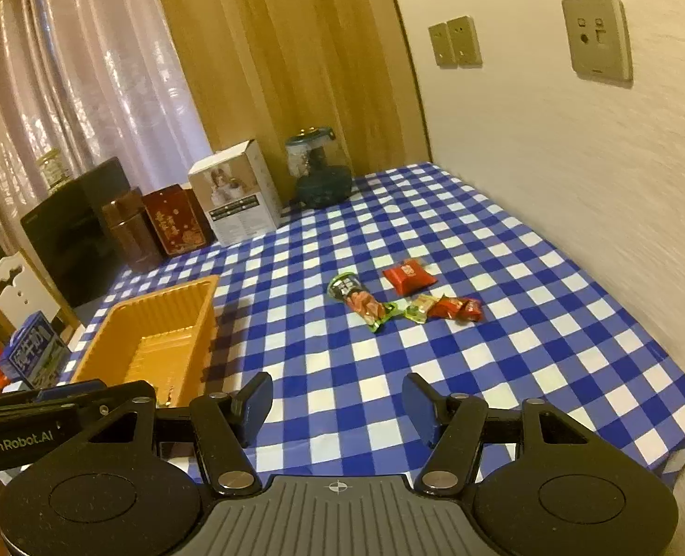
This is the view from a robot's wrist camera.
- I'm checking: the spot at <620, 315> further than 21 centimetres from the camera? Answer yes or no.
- yes
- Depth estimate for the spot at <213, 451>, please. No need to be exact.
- It's about 6 centimetres away.
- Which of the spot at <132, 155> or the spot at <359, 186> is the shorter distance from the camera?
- The spot at <359, 186>, it seems.
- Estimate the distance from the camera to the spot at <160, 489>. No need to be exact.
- Close to 5 centimetres.
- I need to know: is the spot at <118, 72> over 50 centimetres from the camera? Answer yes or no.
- yes
